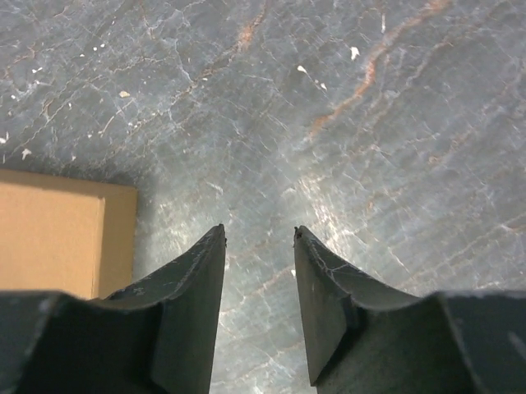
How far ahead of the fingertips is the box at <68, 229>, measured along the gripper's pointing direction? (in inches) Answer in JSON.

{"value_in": 2.1}

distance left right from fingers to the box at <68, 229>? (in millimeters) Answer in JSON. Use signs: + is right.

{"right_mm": -146}

